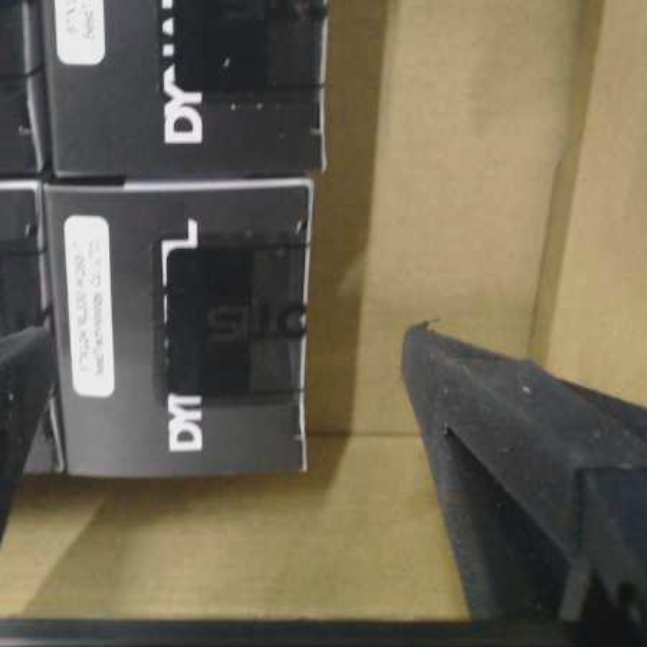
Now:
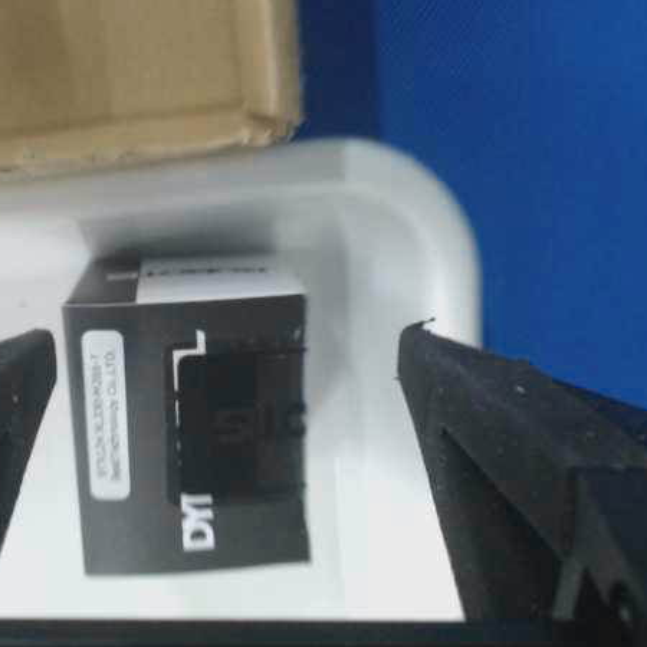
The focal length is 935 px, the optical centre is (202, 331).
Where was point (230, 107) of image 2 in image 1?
hidden
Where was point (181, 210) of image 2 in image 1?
hidden
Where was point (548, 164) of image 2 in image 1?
out of view
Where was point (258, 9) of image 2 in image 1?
hidden
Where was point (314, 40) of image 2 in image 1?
hidden
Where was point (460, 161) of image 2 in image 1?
out of view
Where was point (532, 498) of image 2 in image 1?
on the gripper
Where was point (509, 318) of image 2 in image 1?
out of view
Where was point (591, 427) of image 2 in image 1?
on the gripper
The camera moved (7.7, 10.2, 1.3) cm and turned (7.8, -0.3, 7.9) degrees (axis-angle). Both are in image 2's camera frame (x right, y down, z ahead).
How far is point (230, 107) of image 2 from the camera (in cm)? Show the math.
Same point in image 1: hidden, so can't triangulate
Depth by eye ≈ 22.0 cm
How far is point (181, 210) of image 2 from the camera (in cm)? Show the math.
Same point in image 1: hidden, so can't triangulate
Depth by eye ≈ 18.8 cm
